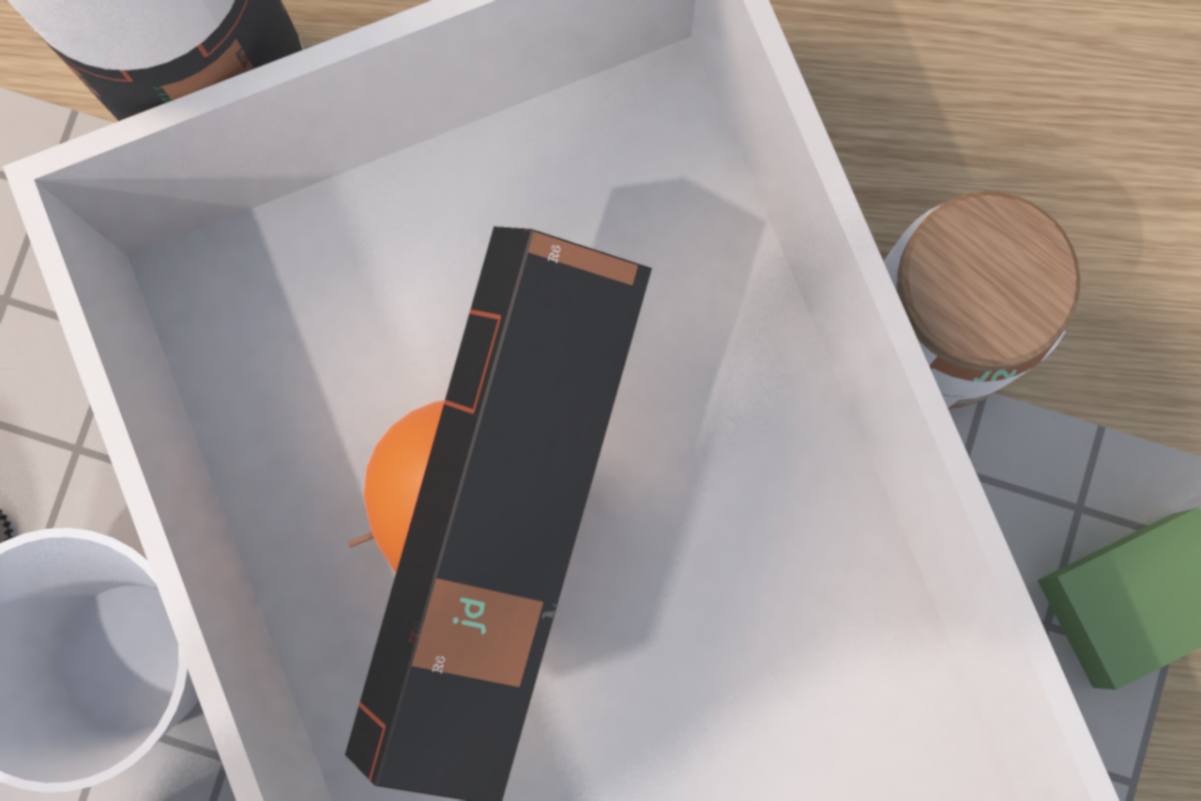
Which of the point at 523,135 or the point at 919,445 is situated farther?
the point at 523,135

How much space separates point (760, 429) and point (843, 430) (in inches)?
1.30

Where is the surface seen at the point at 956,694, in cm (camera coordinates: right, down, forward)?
(13.8, 11.4, 67.4)

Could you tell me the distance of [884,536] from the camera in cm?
68.3

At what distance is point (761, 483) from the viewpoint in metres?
0.686

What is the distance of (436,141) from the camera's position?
70.6 centimetres

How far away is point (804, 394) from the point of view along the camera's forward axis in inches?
27.21

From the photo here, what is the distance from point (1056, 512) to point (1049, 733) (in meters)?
0.134

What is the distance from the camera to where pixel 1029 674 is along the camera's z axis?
0.570m

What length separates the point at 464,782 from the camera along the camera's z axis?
581 millimetres

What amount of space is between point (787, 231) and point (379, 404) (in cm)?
17.4

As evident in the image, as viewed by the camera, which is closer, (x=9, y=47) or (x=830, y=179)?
(x=830, y=179)

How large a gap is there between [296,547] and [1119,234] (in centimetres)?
35.1

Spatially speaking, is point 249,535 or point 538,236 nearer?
point 538,236

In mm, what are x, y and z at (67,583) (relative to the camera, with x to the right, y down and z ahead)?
(-199, 68, 650)

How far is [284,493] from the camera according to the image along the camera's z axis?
0.686 m

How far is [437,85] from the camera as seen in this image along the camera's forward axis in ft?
2.133
